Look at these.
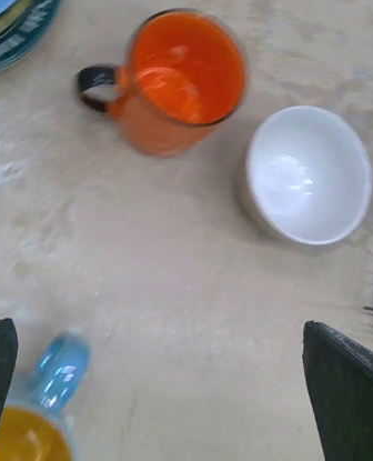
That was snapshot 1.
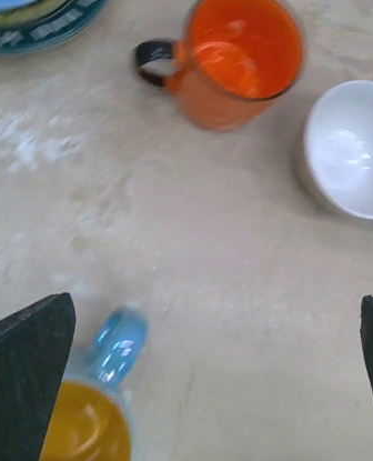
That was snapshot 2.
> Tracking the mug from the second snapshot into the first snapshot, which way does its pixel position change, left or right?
Left.
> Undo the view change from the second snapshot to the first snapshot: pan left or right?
Left.
